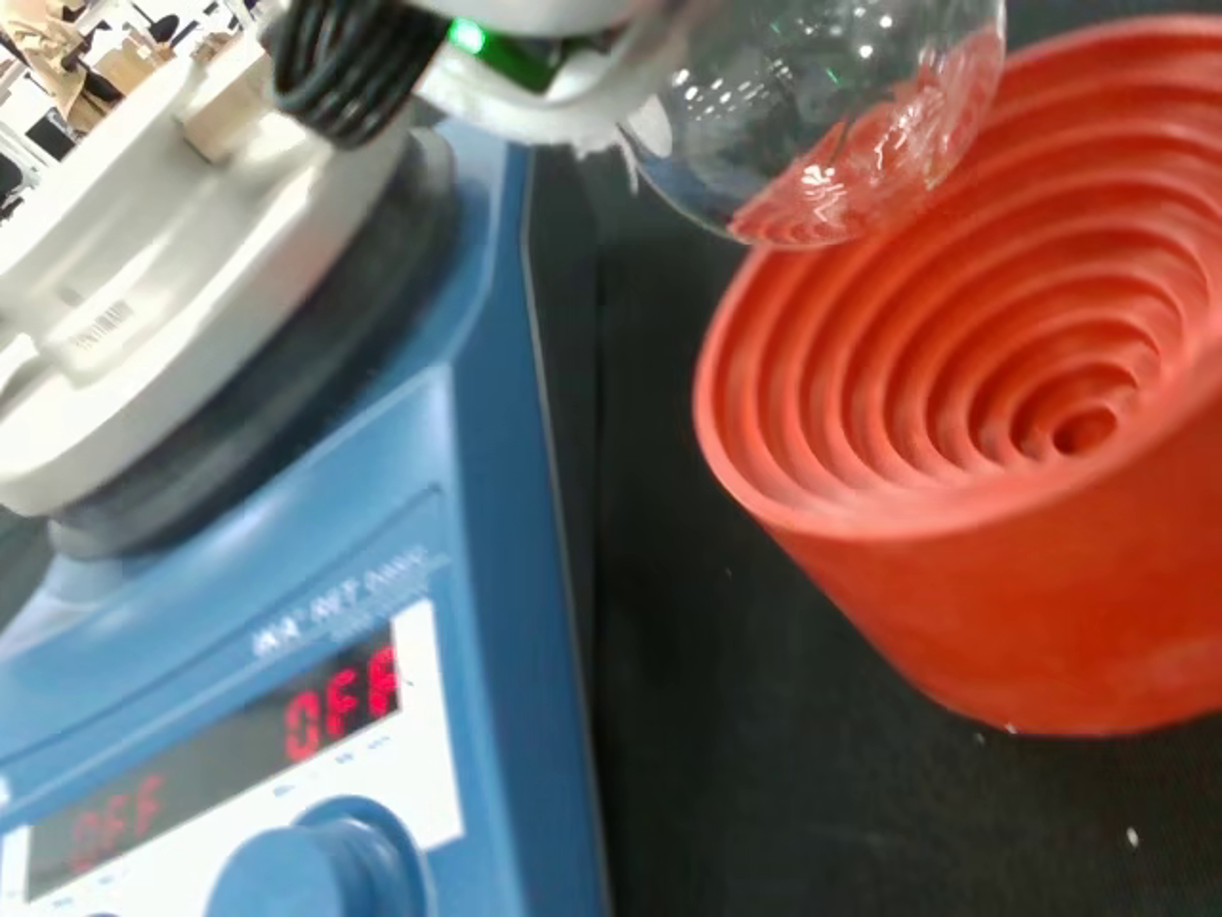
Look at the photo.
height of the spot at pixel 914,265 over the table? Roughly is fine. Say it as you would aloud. four centimetres
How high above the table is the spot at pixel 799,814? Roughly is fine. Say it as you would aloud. zero centimetres
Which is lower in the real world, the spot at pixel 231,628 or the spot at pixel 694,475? the spot at pixel 694,475
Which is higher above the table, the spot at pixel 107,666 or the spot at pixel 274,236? the spot at pixel 274,236
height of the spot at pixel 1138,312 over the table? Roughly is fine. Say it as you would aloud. two centimetres
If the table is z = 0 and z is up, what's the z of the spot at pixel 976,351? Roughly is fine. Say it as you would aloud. two centimetres
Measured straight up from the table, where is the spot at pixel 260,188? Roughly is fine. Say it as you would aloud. nine centimetres
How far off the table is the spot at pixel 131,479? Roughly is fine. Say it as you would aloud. seven centimetres
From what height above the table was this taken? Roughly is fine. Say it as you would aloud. fifteen centimetres
